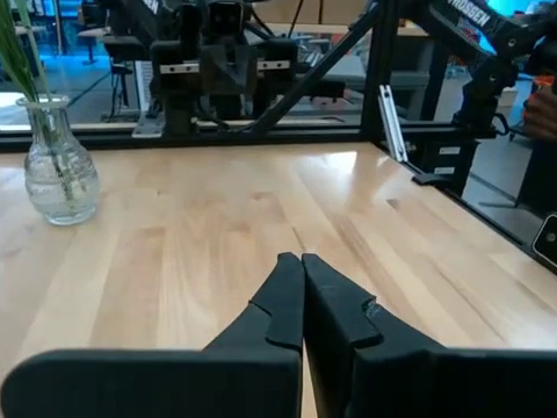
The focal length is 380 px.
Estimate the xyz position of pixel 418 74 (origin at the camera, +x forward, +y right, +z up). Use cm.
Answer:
(284.5, 104.4, 100.3)

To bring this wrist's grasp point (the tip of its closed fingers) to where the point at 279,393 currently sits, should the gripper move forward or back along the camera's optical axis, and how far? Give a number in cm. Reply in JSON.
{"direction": "back", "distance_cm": 7.4}

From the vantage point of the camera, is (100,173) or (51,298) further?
(100,173)

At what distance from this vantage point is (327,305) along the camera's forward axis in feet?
0.25

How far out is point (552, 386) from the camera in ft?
0.12

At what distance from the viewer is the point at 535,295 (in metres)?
0.35

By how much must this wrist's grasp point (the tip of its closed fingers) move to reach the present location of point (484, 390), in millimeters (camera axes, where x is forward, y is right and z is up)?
(-74, 13, 3)

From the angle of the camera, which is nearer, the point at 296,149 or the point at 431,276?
the point at 431,276

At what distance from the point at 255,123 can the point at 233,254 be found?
37.3cm

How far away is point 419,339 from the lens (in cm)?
6.1

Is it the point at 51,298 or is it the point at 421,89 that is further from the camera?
the point at 421,89

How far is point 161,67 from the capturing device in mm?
463

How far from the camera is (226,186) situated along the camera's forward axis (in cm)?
53.2

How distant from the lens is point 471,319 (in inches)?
12.49

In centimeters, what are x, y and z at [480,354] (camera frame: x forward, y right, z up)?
(3.5, 1.9, -1.4)

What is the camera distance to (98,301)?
312mm

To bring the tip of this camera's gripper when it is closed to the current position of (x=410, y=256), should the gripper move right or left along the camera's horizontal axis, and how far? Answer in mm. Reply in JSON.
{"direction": "right", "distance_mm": 131}

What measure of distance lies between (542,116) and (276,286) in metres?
0.58

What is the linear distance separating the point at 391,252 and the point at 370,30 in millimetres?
470

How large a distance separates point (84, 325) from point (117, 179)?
0.29 m

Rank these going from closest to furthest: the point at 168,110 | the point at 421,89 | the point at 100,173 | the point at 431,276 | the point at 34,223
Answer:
1. the point at 431,276
2. the point at 34,223
3. the point at 100,173
4. the point at 168,110
5. the point at 421,89

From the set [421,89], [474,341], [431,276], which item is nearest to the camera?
[474,341]

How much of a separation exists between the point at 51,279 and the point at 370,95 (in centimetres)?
60.9

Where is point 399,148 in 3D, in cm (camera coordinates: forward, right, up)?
(67.0, 21.3, 10.7)

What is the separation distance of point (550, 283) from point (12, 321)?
1.572 ft

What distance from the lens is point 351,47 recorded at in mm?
670

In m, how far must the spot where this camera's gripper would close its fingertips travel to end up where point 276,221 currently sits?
0.34
